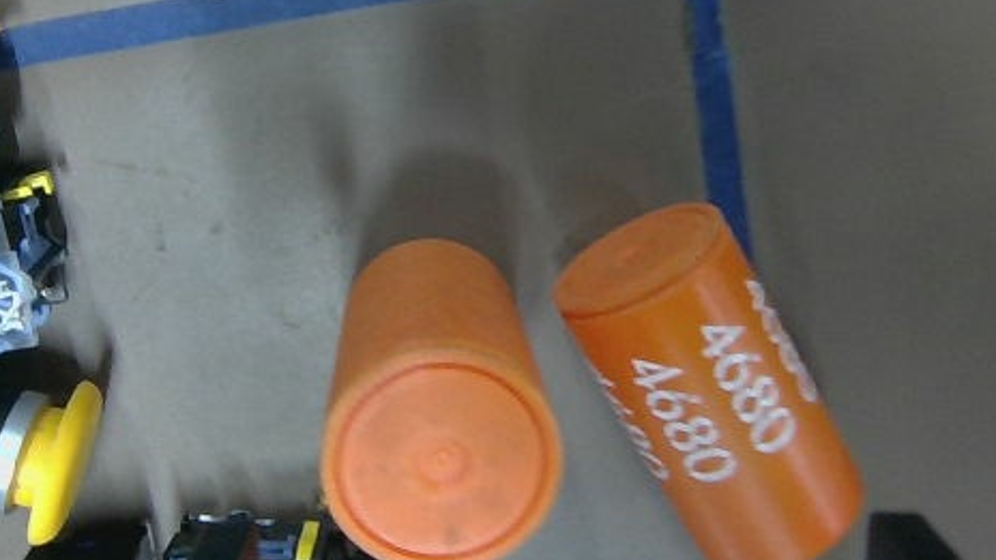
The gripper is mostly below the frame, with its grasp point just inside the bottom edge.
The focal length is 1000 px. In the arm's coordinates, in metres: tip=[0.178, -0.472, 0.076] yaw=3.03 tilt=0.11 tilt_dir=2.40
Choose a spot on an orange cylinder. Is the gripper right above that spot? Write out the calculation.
Orange cylinder: pixel (709, 385)
Where the gripper would land: (532, 466)
Error right in the image ≈ 0.044 m
Error up in the image ≈ 0.001 m
Image right, in the arm's axes = (cos(yaw), sin(yaw)) = (cos(3.03), sin(3.03)) = (-0.994, 0.111)
Image up, in the arm's axes = (-sin(yaw), cos(yaw)) = (-0.111, -0.994)
Move = error right * image right + error up * image up = 0.044 * (-0.994, 0.111) + 0.001 * (-0.111, -0.994) = (-0.044, 0.004) m
Target = tip + move = (0.178, -0.472) + (-0.044, 0.004) = (0.134, -0.468) m
Distance to move = sqrt((-0.044)^2 + 0.004^2) = 0.044 m
Lined up (within 0.02 m)? 0.044 >= 0.02, so no
